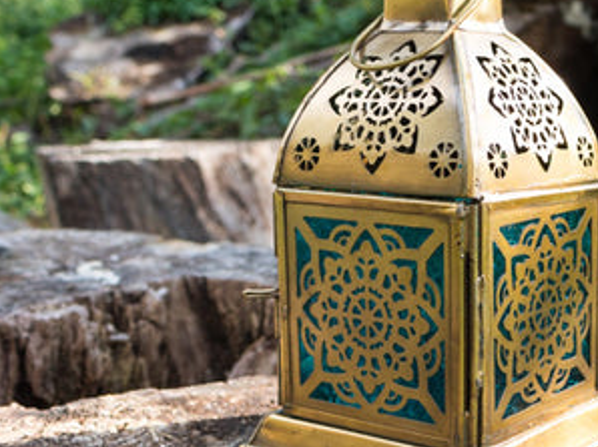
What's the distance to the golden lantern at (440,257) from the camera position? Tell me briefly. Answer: About 39.9 cm.
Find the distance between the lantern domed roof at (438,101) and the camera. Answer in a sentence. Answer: The lantern domed roof at (438,101) sits about 39.8 cm away.
